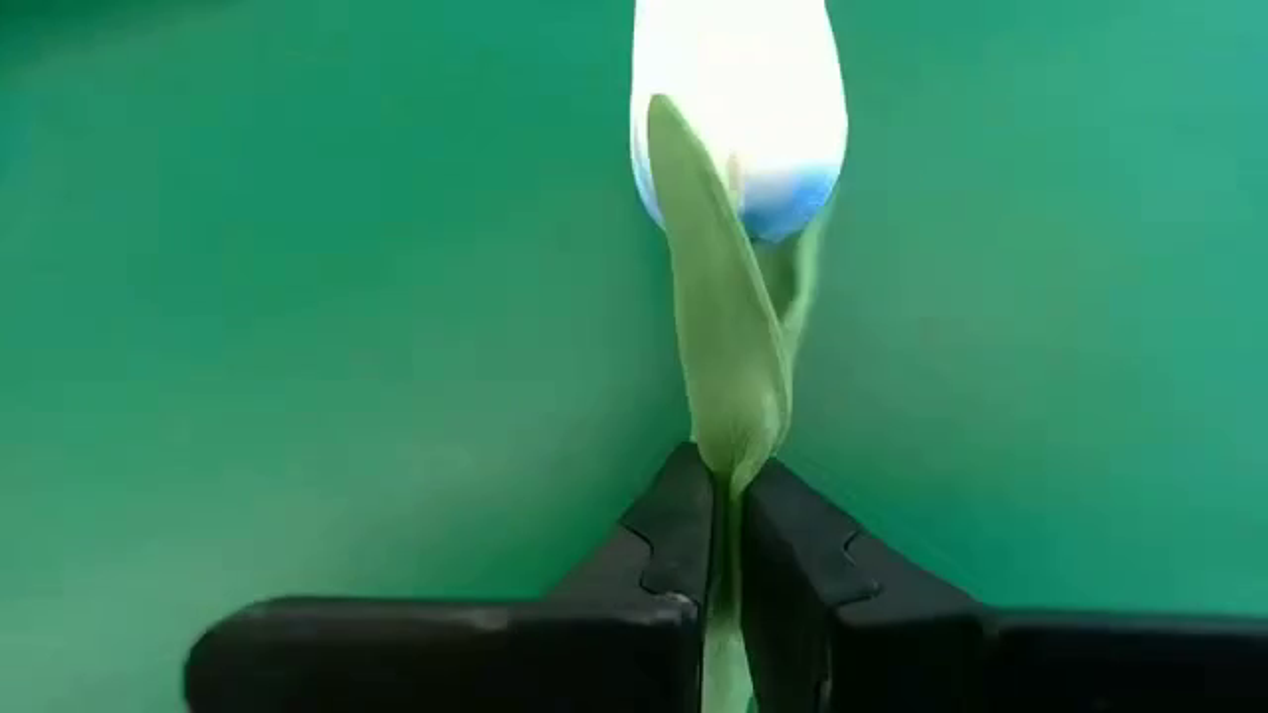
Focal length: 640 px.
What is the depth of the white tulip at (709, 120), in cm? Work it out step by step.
Real size ≈ 3.5 cm
Opposite edges: (633, 120), (846, 120)
Size in the image = 846 - 633 = 213 px
Depth = focal length * real size / size in the image = 640 * 3.5 / 213 = 10.5 cm
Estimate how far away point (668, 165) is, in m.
0.101
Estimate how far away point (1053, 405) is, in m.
0.116
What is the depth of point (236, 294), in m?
0.115
